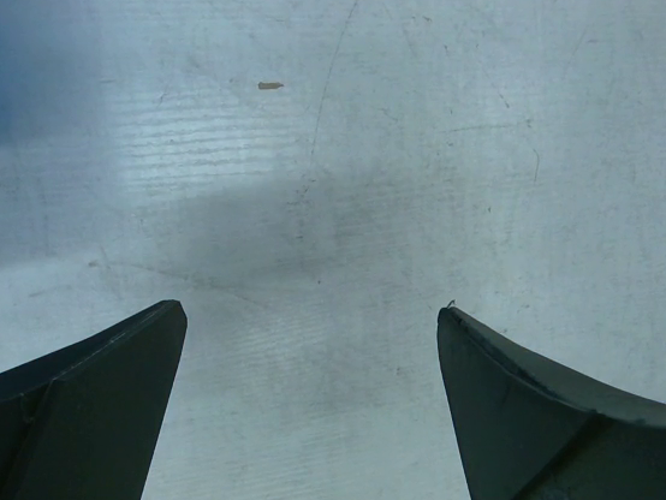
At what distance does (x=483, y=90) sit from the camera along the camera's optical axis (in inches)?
10.31

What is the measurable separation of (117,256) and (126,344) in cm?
13.7

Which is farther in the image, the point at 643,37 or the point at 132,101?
the point at 643,37

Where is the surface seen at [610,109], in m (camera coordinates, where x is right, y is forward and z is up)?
(0.164, 0.281, 0.083)

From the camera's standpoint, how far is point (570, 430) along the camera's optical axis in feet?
0.22

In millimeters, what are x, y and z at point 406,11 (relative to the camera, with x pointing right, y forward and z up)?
(38, 246, 123)

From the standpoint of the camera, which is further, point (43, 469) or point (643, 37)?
point (643, 37)

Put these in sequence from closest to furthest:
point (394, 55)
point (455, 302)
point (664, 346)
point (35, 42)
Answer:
1. point (35, 42)
2. point (394, 55)
3. point (455, 302)
4. point (664, 346)

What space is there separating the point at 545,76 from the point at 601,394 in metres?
0.24

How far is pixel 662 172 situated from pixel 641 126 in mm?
33

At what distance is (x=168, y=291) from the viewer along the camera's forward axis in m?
0.24

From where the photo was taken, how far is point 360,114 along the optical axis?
24.8 centimetres

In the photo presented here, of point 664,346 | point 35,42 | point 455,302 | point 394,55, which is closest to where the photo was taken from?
point 35,42

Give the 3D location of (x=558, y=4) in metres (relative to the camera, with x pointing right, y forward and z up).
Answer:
(0.125, 0.265, 0.136)

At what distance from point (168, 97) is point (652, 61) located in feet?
0.91

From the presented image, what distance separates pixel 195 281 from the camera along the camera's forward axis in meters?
0.24

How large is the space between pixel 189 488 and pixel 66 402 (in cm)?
20.1

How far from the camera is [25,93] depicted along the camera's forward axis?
211 millimetres

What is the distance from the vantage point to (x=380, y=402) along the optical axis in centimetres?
27.3

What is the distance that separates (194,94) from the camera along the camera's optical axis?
0.748 feet

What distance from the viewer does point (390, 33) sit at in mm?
246

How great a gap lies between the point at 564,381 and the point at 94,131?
8.64 inches

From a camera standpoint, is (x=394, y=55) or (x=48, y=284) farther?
(x=394, y=55)
